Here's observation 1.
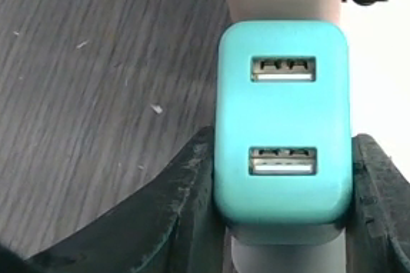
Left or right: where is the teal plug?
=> right
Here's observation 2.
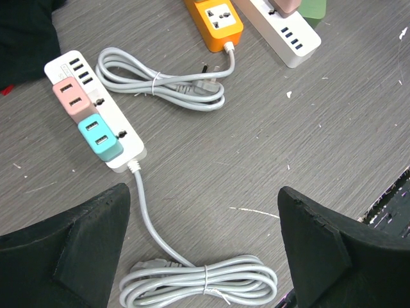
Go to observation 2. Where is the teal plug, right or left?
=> left
